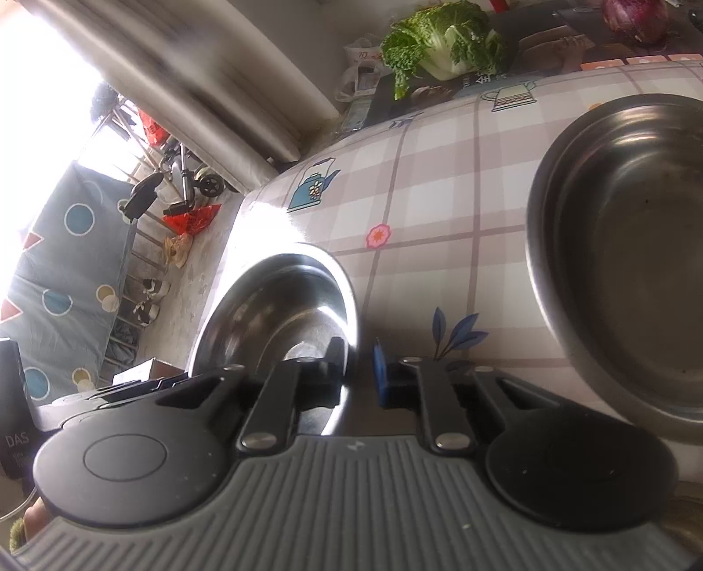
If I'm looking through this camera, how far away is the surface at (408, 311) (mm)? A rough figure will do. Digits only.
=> 197
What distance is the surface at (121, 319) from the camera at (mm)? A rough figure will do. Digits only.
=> 1757
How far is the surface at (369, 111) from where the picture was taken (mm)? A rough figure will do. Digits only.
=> 447
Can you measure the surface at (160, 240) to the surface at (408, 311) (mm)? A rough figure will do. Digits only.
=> 2327
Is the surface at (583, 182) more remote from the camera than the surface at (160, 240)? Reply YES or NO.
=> NO
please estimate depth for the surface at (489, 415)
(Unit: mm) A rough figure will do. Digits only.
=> 67
